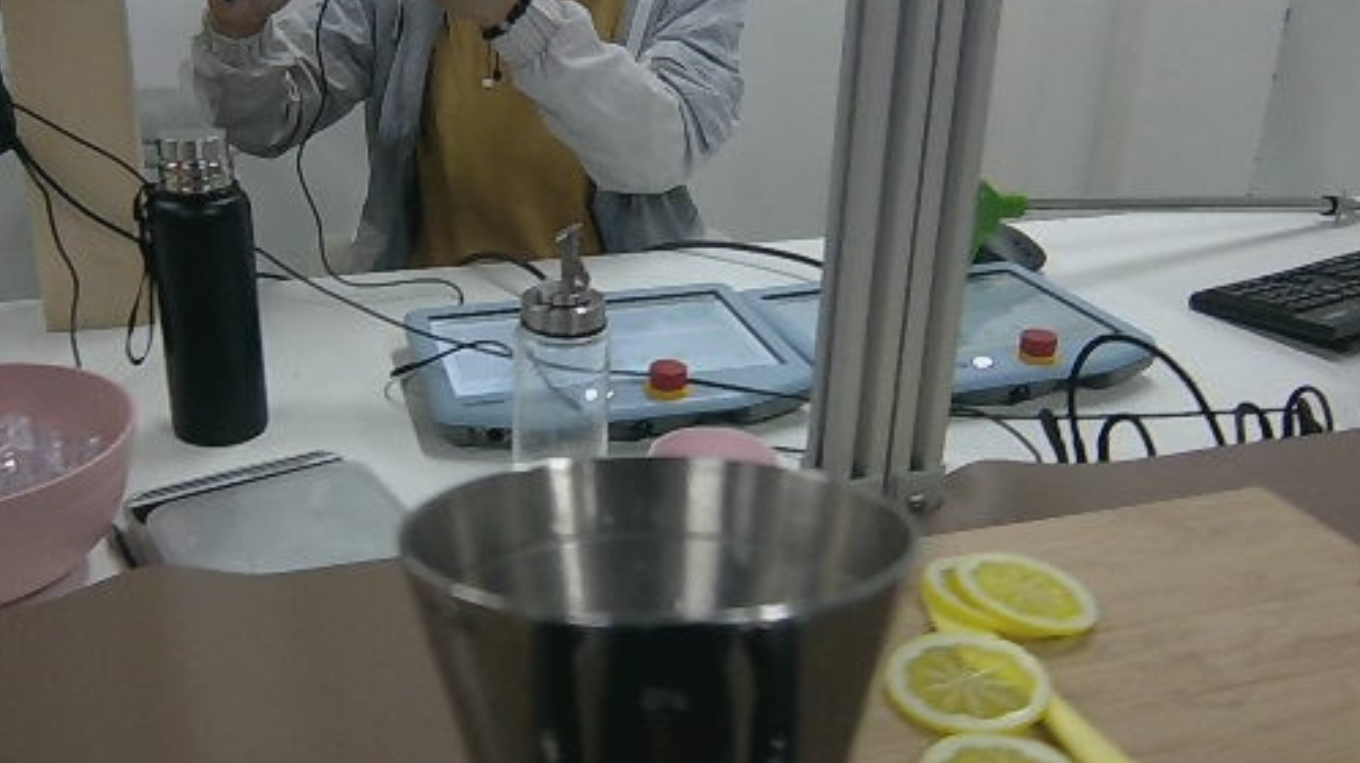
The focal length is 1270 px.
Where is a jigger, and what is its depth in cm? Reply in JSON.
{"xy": [652, 630], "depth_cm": 17.0}
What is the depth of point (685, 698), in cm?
17.4
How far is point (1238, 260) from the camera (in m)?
1.340
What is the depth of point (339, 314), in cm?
116.3
